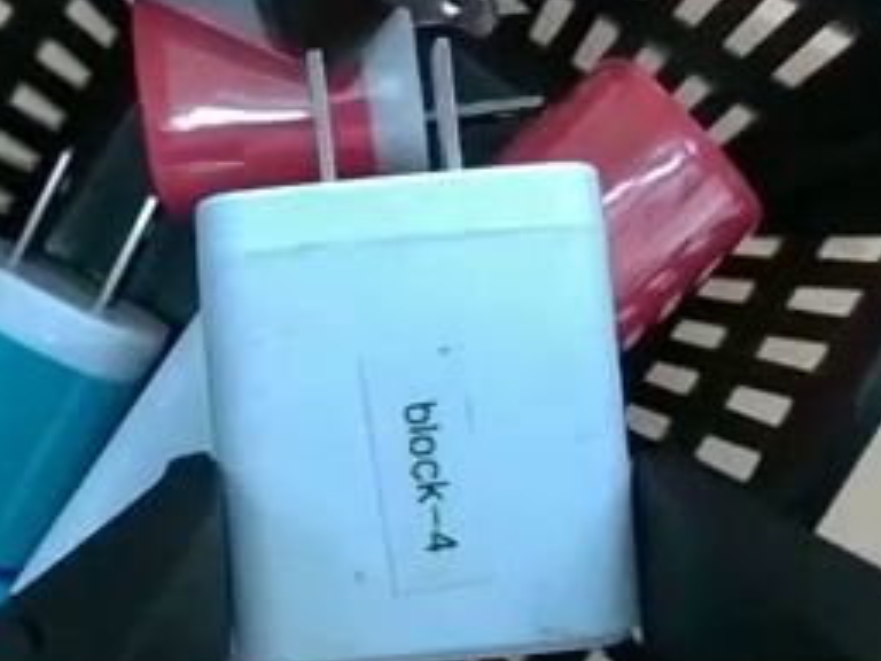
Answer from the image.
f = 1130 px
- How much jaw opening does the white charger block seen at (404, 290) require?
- 3.9 centimeters
